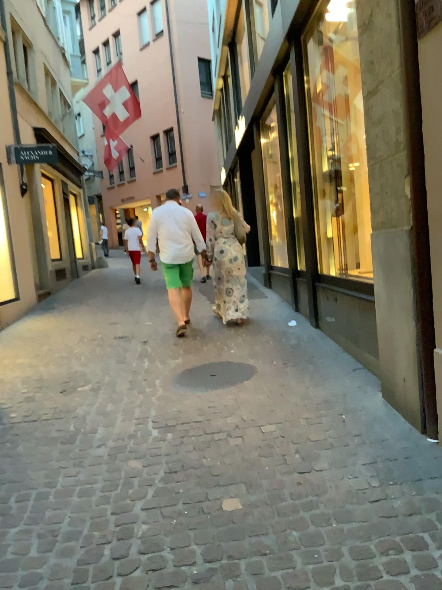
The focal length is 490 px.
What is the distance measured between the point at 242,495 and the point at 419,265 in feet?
4.82

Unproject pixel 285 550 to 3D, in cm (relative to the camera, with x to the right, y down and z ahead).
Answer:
(26, 103, 193)

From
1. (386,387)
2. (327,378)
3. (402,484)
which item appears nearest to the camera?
(402,484)

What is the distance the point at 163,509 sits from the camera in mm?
2295

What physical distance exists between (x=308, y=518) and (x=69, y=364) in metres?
3.33

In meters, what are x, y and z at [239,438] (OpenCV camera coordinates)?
(0.12, 0.89, 2.94)

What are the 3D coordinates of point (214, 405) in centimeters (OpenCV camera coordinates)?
(-4, 83, 350)

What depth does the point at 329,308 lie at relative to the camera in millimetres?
4992

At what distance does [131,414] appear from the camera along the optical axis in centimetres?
348

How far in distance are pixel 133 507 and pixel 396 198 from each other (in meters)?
2.11

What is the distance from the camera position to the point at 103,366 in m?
4.72

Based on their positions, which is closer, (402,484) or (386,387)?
(402,484)

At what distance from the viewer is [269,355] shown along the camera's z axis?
14.9 feet

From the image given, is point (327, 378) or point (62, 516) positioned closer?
point (62, 516)

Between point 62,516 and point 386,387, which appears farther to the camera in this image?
point 386,387

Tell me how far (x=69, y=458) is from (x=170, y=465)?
2.11ft

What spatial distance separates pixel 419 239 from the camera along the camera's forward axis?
2.57m

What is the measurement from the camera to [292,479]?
2408mm

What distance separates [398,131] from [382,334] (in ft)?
3.80

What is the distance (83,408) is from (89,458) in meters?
0.85

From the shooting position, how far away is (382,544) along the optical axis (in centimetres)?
190

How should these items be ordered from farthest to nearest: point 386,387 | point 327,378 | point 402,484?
1. point 327,378
2. point 386,387
3. point 402,484

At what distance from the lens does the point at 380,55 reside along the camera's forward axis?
9.20 ft
